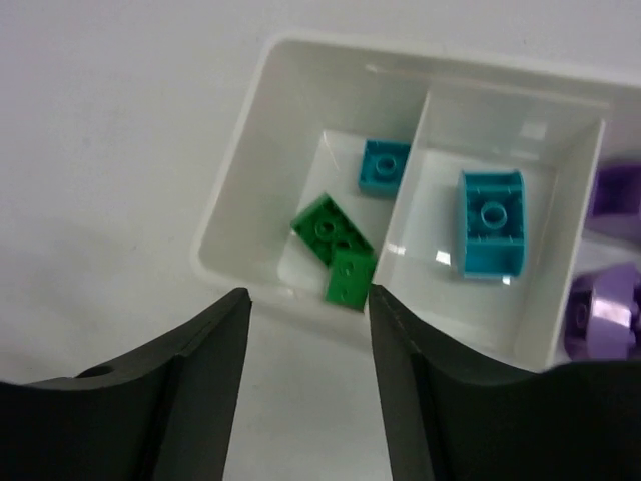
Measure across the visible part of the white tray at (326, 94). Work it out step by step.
Real size ≈ 17.6 cm
Opposite edges: (224, 162), (582, 223)
Apparent size = sqrt((582 - 224)^2 + (223 - 162)^2) = 363 px
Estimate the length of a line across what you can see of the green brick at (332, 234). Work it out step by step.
Real size ≈ 3.0 cm
Opposite edges: (314, 251), (349, 221)
Apparent size = sqrt((349 - 314)^2 + (251 - 221)^2) = 46 px
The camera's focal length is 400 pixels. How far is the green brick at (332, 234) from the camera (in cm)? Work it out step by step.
Distance from the camera = focal length * real size / apparent size = 400 * 3.0 / 46 = 26.1 cm
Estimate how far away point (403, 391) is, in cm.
8.1
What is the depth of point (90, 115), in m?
0.354
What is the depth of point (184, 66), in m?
0.341
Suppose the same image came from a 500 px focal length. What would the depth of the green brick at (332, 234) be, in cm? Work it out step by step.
Distance from the camera = focal length * real size / apparent size = 500 * 3.0 / 46 = 32.6 cm
